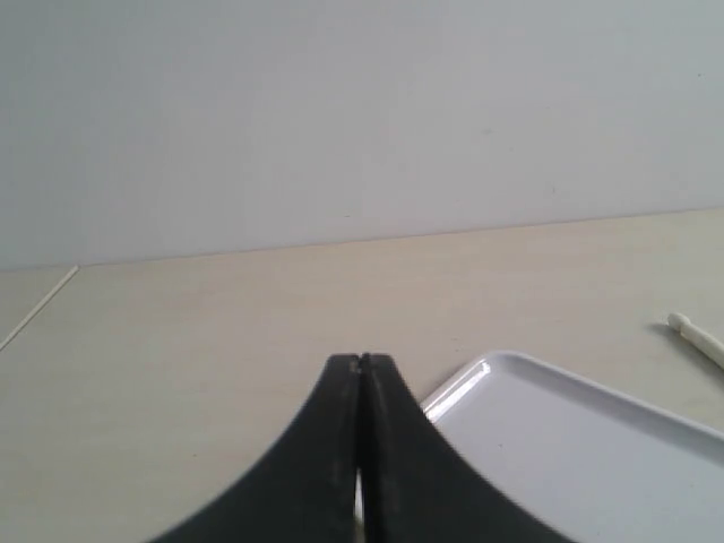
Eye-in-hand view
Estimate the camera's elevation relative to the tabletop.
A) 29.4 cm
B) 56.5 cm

A)

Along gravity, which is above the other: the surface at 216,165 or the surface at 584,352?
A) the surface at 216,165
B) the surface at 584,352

A)

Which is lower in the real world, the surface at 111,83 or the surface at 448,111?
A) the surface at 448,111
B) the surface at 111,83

A)

